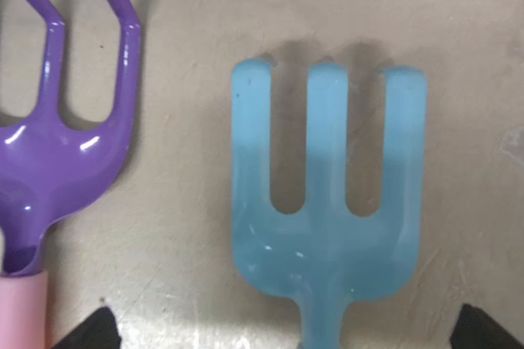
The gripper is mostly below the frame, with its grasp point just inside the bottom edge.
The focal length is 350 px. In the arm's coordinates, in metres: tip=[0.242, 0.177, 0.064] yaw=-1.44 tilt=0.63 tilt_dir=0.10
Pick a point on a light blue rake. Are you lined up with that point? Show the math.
Light blue rake: pixel (320, 256)
Going straight down, the gripper lands at: (289, 307)
Gap right in the image: about 0.010 m
Gap up in the image: about 0.018 m
Image right, in the arm's axes = (cos(yaw), sin(yaw)) = (cos(-1.44), sin(-1.44)) = (0.130, -0.991)
Image up, in the arm's axes = (-sin(yaw), cos(yaw)) = (0.991, 0.130)
Move = gap right * image right + gap up * image up = 0.010 * (0.130, -0.991) + 0.018 * (0.991, 0.130) = (0.019, -0.008) m
Goal = tip + move = (0.242, 0.177) + (0.019, -0.008) = (0.261, 0.169) m
Distance to move = sqrt(0.019^2 + (-0.008)^2) = 0.021 m
Lined up (within 0.02 m)? 0.021 >= 0.02, so no
